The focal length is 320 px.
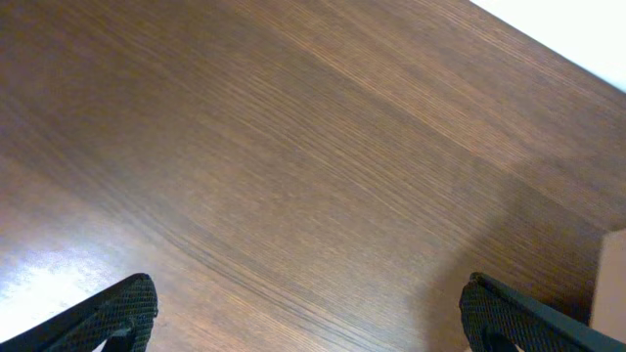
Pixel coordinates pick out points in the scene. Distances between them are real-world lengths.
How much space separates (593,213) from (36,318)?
651mm

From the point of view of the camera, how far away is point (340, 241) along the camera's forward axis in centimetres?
36.2

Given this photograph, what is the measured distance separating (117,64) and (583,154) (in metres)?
0.548

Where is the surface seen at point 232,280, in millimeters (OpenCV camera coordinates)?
(-93, 117, 360)

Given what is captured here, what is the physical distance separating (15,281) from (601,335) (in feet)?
1.633

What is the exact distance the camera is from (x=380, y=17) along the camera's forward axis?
36.3 centimetres

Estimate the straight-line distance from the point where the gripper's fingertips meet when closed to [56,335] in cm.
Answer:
6.0

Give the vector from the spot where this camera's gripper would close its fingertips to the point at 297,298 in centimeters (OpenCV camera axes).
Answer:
(-1.8, 10.5, 26.6)

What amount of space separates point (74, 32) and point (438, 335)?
542 mm

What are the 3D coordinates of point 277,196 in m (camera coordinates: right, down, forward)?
(-0.042, 0.021, 0.361)

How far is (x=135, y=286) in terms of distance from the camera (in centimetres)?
8.5

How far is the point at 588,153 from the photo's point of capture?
1.208 ft

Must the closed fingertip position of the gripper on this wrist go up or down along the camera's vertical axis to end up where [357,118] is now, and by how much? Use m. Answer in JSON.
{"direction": "up", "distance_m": 0.100}

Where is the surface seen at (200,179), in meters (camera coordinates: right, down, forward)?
(-0.130, 0.003, 0.359)

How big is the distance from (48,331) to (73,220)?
37.0cm

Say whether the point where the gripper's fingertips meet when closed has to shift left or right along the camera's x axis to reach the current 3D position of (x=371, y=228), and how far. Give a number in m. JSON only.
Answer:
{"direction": "right", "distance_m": 0.066}

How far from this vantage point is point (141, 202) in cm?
35.8

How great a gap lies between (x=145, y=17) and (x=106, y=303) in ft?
1.259

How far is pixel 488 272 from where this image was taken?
0.366m

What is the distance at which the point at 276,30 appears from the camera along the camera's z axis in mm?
361

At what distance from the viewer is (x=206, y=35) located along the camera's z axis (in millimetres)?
360

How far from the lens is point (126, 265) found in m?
0.357
